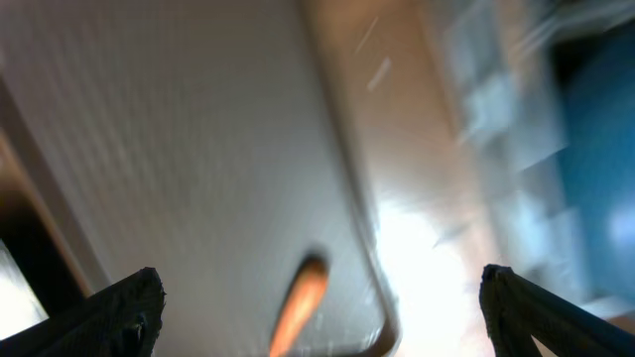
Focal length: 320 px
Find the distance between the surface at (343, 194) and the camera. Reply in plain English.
Estimated at 278 millimeters.
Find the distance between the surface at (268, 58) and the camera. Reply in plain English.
Estimated at 255 millimeters.
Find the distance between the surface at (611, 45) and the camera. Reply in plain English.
Estimated at 217 millimeters.
